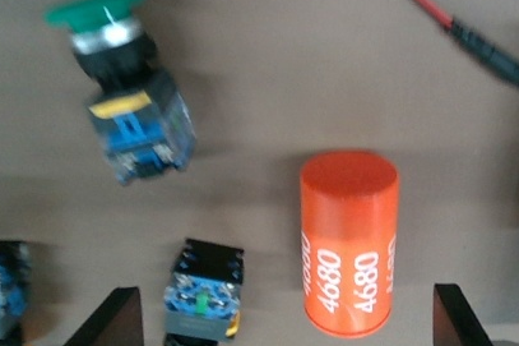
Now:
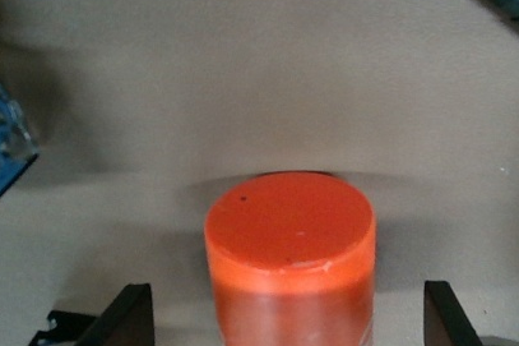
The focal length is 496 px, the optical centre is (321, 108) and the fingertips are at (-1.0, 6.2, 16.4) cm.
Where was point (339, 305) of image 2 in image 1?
[378, 221]
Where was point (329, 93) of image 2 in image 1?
[371, 103]
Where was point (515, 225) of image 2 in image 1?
[483, 188]
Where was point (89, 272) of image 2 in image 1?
[214, 213]
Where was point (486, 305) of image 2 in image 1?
[465, 242]
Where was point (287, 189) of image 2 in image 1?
[346, 158]
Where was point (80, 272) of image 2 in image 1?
[208, 213]
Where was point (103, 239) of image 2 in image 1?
[226, 191]
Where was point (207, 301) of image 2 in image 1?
[284, 235]
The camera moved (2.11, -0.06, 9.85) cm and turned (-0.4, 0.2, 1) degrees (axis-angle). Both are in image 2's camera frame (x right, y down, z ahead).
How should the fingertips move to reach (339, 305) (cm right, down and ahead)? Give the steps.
Match in image 1: (378, 221)
Lens distortion: small
Corrected for the turn = (378, 221) rotated by (0.4, -0.2, -1) degrees = (378, 216)
Parallax in y = 216 - 305 = -89 px
Pixels from centre = 216 - 108 = 108 px
Depth = (focal length × move down - pixels from centre × move ahead) / parallax = (496 × (-0.06) - 108 × 9.85) / (-89) = (-29.76 - 1063.8) / (-89) = -1093.56 / (-89) = 12.3 cm
Right of the camera = (x - centre x) × depth / focal length = (339 - 321) × 12.3 / 496 = 0.4 cm
Down from the camera = (y - centre y) × depth / focal length = (305 - 108) × 12.3 / 496 = 4.9 cm
From the fingertips = (right, down, depth) - fingertips = (0.4, 4.9, 12.3) - (-1.0, 6.2, 16.4) = (1.4, -1.3, -4.1) cm
Between the fingers? maybe
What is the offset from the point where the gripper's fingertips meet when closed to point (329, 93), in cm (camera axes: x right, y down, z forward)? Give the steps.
Match in image 1: (371, 103)
Lens distortion: small
Corrected for the turn = (371, 103) rotated by (0.4, -0.2, -1) degrees = (369, 99)
Parallax in x = 369 - 329 = 40 px
Pixels from centre = 369 - 321 = 48 px
Depth = (focal length × move right - pixels from centre × move ahead) / parallax = (496 × 2.11 - 48 × 9.85) / 40 = (1046.56 - 472.8) / 40 = 573.76 / 40 = 14.3 cm
Right of the camera = (x - centre x) × depth / focal length = (329 - 321) × 14.3 / 496 = 0.2 cm
Down from the camera = (y - centre y) × depth / focal length = (93 - 108) × 14.3 / 496 = -0.4 cm
From the fingertips = (right, down, depth) - fingertips = (0.2, -0.4, 14.3) - (-1.0, 6.2, 16.4) = (1.2, -6.6, -2.1) cm
Between the fingers? no
